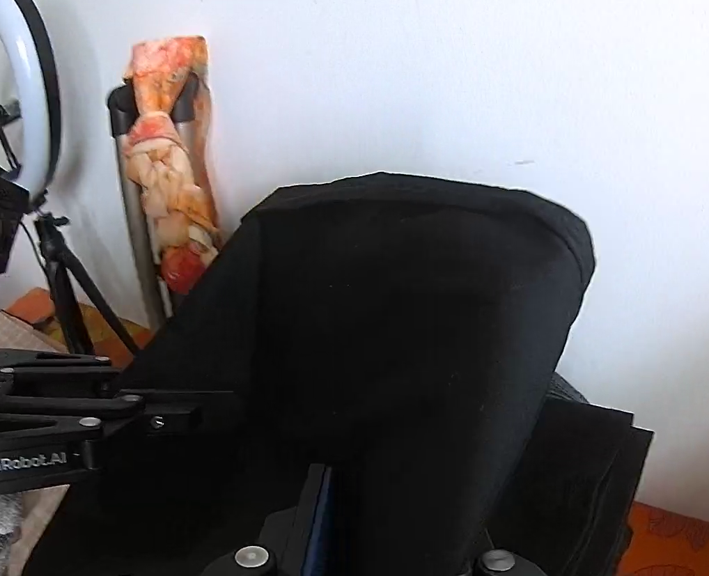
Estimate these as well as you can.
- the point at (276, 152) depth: 10.1 inches
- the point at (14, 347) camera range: 21.4 inches
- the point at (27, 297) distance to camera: 27.7 inches
